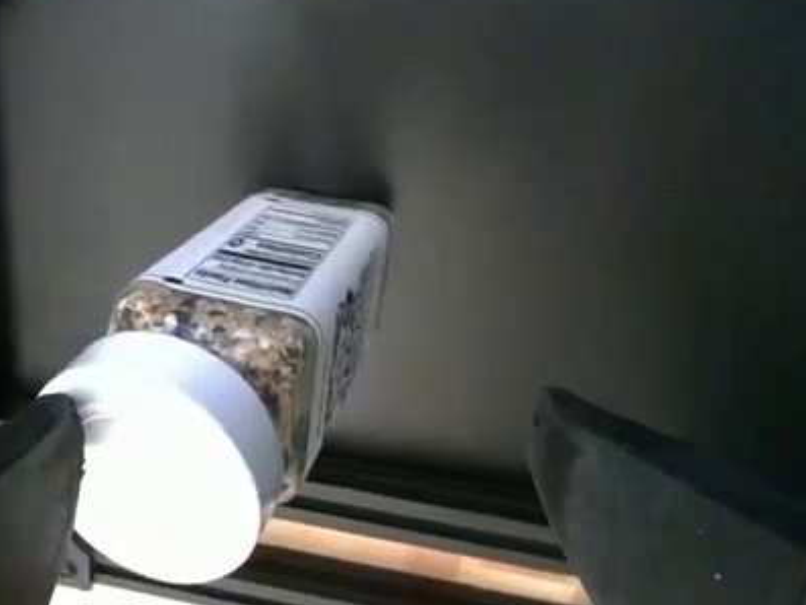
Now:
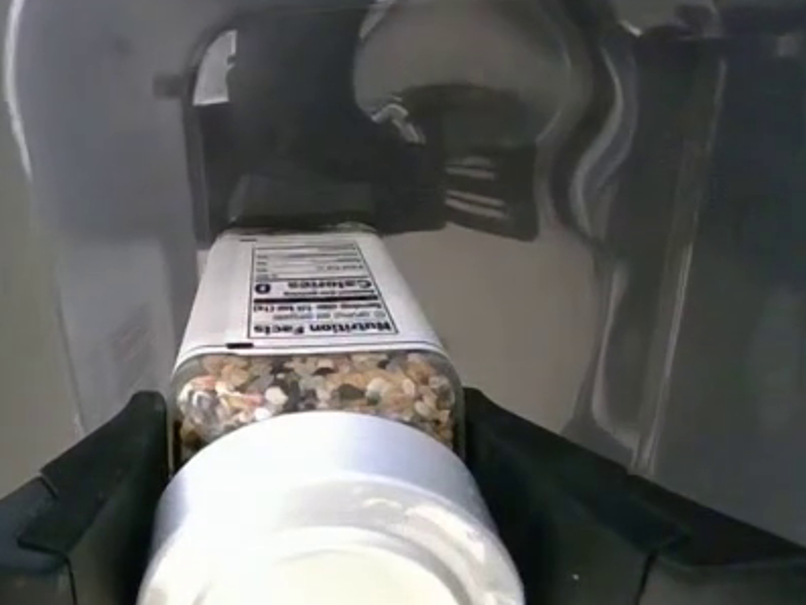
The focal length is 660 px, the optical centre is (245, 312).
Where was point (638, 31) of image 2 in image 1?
out of view
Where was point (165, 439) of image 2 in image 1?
on the gripper
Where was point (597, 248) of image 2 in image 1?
out of view
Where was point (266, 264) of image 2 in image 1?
moved
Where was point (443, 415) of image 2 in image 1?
on the gripper
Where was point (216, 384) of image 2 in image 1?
moved
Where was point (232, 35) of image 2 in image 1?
out of view
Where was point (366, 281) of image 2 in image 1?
moved
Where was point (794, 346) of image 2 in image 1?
out of view
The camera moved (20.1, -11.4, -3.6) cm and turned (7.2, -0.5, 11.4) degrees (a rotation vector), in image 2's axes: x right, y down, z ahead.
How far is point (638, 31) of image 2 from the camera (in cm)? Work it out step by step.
Match in image 1: out of view, so can't triangulate
Estimated depth ≈ 14.8 cm
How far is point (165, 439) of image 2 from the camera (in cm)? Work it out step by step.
Match in image 1: it moves with the camera, so can't triangulate
Estimated depth ≈ 9.0 cm
